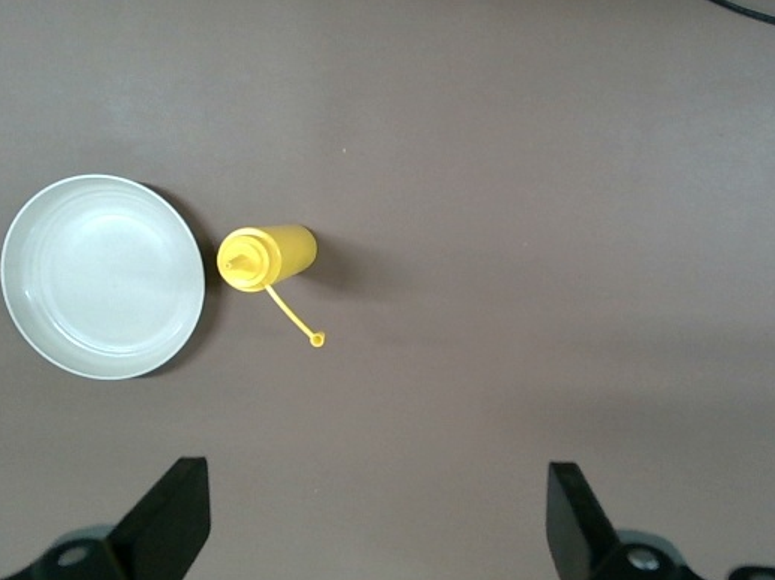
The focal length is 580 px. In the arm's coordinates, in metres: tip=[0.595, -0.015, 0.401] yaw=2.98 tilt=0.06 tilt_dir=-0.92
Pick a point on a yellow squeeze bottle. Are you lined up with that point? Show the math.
Yellow squeeze bottle: pixel (259, 257)
Spot straight below the gripper: (422, 293)
Gap right in the picture ≈ -0.112 m
Gap up in the picture ≈ 0.047 m
Picture right, in the arm's axes = (cos(yaw), sin(yaw)) = (cos(2.98), sin(2.98)) = (-0.987, 0.161)
Picture up, in the arm's axes = (-sin(yaw), cos(yaw)) = (-0.161, -0.987)
Move = gap right × picture right + gap up × picture up = -0.112 × (-0.987, 0.161) + 0.047 × (-0.161, -0.987) = (0.103, -0.064) m
Target = tip + move = (0.595, -0.015) + (0.103, -0.064) = (0.698, -0.079) m
Distance to move = √(0.103² + (-0.064)²) = 0.121 m
Lined up (within 0.02 m)? 0.121 ≥ 0.02, so no
